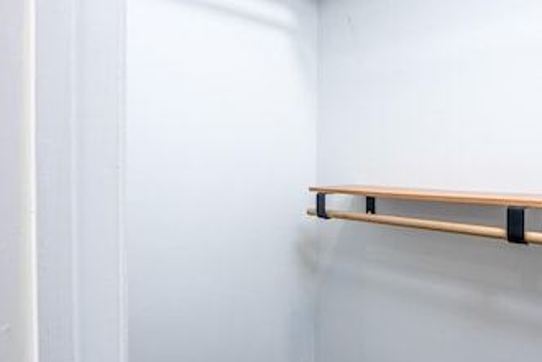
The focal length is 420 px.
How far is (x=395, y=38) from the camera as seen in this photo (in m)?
1.54

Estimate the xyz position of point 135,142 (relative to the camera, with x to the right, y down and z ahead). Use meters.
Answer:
(-0.42, -0.13, 1.53)

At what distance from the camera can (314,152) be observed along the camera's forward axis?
76.4 inches

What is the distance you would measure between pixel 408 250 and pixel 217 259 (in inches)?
28.4

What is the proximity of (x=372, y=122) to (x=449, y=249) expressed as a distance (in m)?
0.58

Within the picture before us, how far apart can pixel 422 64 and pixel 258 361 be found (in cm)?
135

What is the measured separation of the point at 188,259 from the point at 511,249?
44.0 inches

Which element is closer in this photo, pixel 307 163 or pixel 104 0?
pixel 104 0

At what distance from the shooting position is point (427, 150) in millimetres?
1446

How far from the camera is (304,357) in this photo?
1956 mm

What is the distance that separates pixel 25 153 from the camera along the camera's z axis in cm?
46

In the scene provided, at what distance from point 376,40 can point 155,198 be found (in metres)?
1.00

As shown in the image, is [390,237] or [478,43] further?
[390,237]

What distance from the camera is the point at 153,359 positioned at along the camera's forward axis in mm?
1602

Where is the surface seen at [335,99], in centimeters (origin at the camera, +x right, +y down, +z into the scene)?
(29, -35, 182)

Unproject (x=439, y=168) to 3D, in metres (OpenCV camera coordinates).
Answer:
(0.60, -0.04, 1.41)

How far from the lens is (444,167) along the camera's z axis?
4.58 ft

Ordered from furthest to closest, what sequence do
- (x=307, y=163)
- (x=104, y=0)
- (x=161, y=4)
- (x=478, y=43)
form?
1. (x=307, y=163)
2. (x=161, y=4)
3. (x=478, y=43)
4. (x=104, y=0)

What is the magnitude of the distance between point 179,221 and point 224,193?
0.19 m

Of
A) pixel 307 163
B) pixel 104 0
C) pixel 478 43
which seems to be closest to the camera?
pixel 104 0

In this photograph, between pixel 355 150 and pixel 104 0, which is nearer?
pixel 104 0

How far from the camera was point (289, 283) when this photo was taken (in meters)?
1.90

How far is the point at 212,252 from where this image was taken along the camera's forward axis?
1698mm
